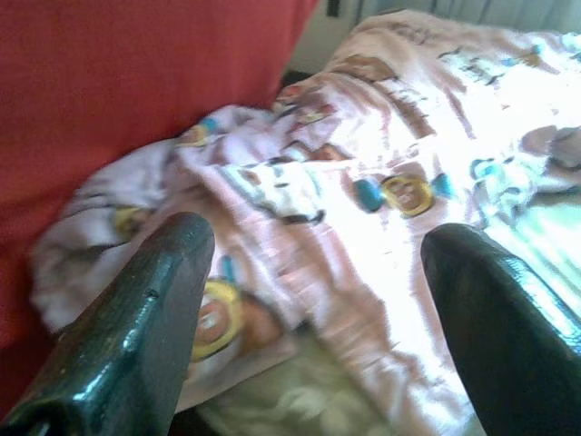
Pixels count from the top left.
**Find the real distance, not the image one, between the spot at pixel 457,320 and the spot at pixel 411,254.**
439 mm

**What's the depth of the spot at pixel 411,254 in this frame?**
503 mm

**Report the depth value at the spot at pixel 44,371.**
54 mm

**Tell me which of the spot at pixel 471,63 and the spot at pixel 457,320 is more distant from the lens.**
the spot at pixel 471,63

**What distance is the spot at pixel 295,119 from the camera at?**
799 mm

